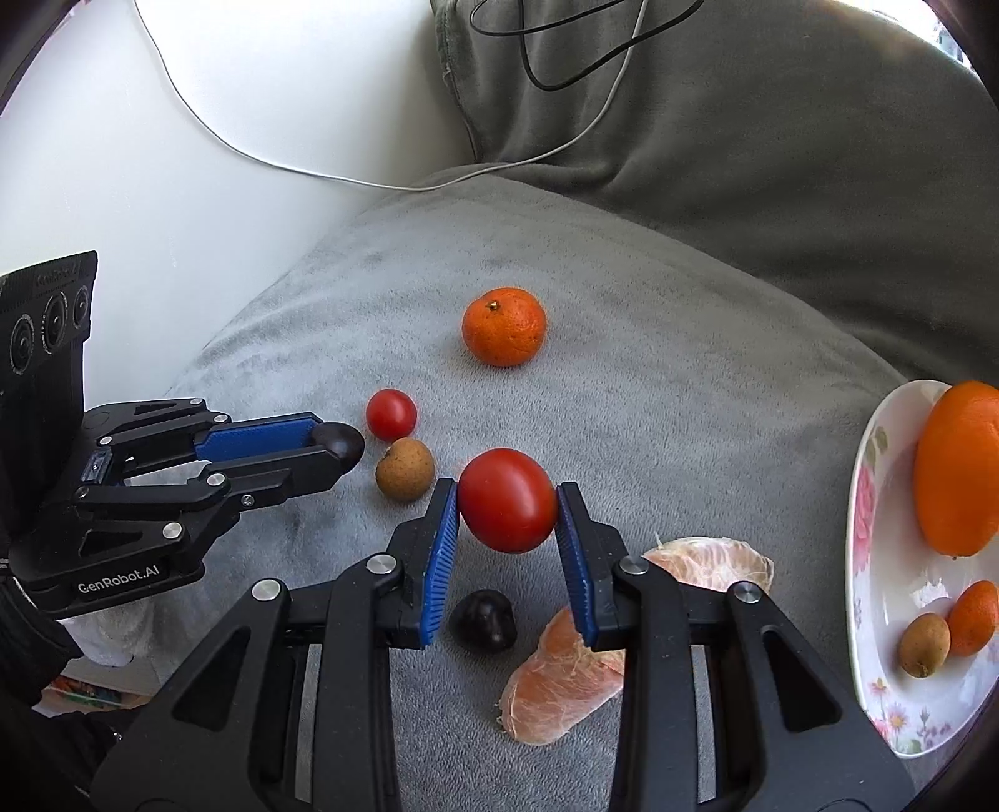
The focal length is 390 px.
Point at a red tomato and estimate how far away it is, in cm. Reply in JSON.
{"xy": [507, 503], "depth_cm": 10.6}
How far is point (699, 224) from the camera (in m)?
0.234
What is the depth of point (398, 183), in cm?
34.4
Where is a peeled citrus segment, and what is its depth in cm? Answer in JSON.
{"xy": [563, 681], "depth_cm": 9.5}
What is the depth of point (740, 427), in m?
0.147
